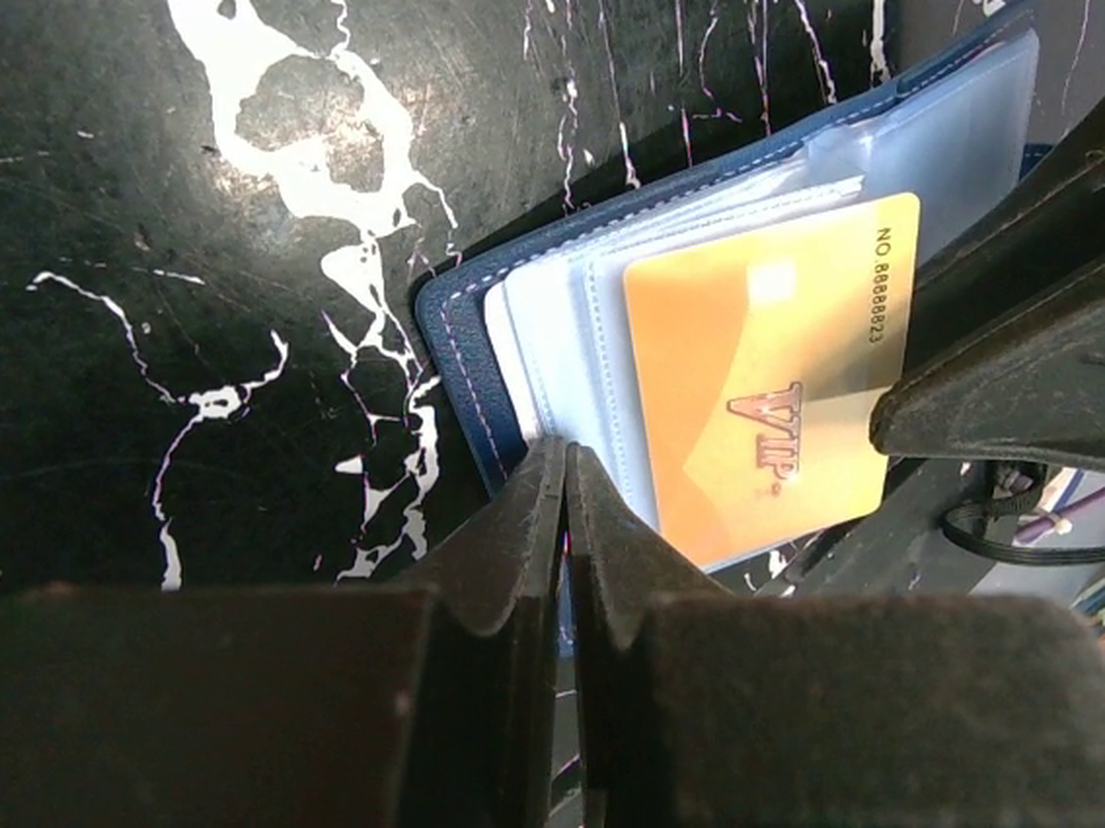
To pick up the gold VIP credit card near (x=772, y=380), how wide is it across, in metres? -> About 0.050 metres, judging by the image.
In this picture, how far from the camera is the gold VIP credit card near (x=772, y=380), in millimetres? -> The gold VIP credit card near (x=772, y=380) sits about 144 millimetres away.
